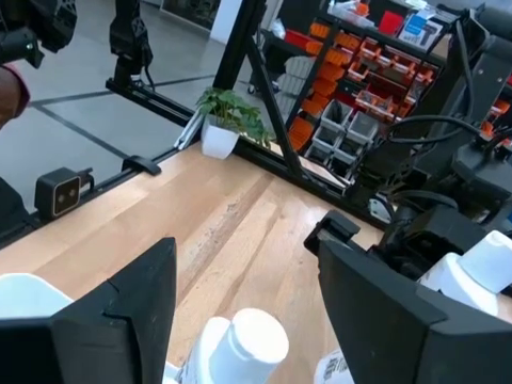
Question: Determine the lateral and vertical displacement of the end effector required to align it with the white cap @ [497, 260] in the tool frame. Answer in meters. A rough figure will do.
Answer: 0.16 to the right and 0.06 down

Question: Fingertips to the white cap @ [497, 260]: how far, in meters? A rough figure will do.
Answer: 0.19

